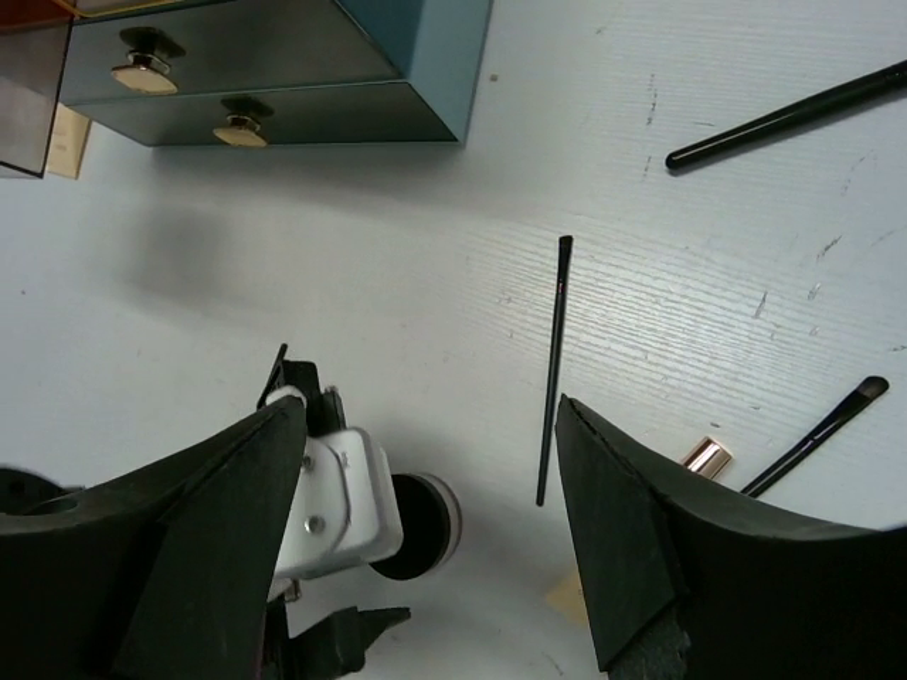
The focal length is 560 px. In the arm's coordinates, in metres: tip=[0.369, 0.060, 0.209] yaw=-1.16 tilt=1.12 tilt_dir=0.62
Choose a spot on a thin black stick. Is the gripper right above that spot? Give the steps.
Thin black stick: at (553, 369)
Where the gripper would land: (576, 436)
Gap right in the image ≈ -0.012 m
Gap up in the image ≈ 0.040 m
Image right, in the arm's axes = (cos(yaw), sin(yaw)) = (cos(-1.16), sin(-1.16)) = (0.399, -0.917)
Image up, in the arm's axes = (-sin(yaw), cos(yaw)) = (0.917, 0.399)
Move = gap right × image right + gap up × image up = -0.012 × (0.399, -0.917) + 0.040 × (0.917, 0.399) = (0.032, 0.027) m
New position = tip + move = (0.369, 0.060) + (0.032, 0.027) = (0.401, 0.087) m
Distance to move = √(0.032² + 0.027²) = 0.042 m
Lined up (within 0.02 m)? 0.042 ≥ 0.02, so no
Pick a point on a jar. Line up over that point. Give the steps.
Jar: at (424, 524)
Where the gripper would land: (576, 436)
Gap right in the image ≈ -0.087 m
Gap up in the image ≈ -0.053 m
Image right, in the arm's axes = (cos(yaw), sin(yaw)) = (cos(-1.16), sin(-1.16)) = (0.399, -0.917)
Image up, in the arm's axes = (-sin(yaw), cos(yaw)) = (0.917, 0.399)
Move = gap right × image right + gap up × image up = -0.087 × (0.399, -0.917) + (-0.053) × (0.917, 0.399) = (-0.083, 0.059) m
New position = tip + move = (0.369, 0.060) + (-0.083, 0.059) = (0.286, 0.119) m
Distance to move = √((-0.083)² + 0.059²) = 0.102 m
Lined up before the move (within 0.02 m)? 0.102 ≥ 0.02, so no
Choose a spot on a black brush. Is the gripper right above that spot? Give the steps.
Black brush: at (794, 121)
Where the gripper would land: (576, 436)
Gap right in the image ≈ 0.126 m
Gap up in the image ≈ 0.166 m
Image right, in the arm's axes = (cos(yaw), sin(yaw)) = (cos(-1.16), sin(-1.16)) = (0.399, -0.917)
Image up, in the arm's axes = (-sin(yaw), cos(yaw)) = (0.917, 0.399)
Move = gap right × image right + gap up × image up = 0.126 × (0.399, -0.917) + 0.166 × (0.917, 0.399) = (0.202, -0.049) m
New position = tip + move = (0.369, 0.060) + (0.202, -0.049) = (0.571, 0.011) m
Distance to move = √(0.202² + (-0.049)²) = 0.208 m
Lined up (within 0.02 m)? 0.208 ≥ 0.02, so no
